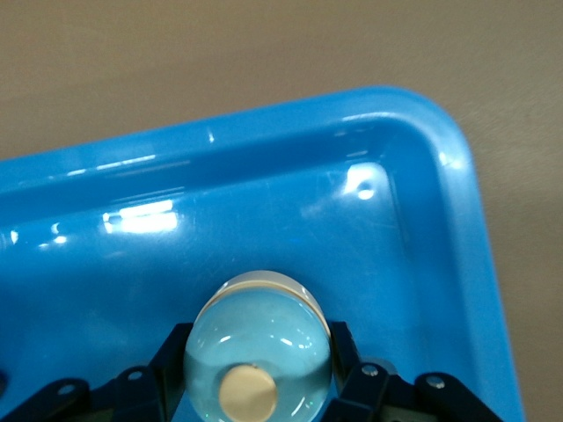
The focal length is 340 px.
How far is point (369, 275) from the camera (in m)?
0.158
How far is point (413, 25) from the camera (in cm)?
16.2
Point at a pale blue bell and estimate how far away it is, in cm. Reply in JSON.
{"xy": [259, 338], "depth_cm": 11.8}
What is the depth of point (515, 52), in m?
0.159
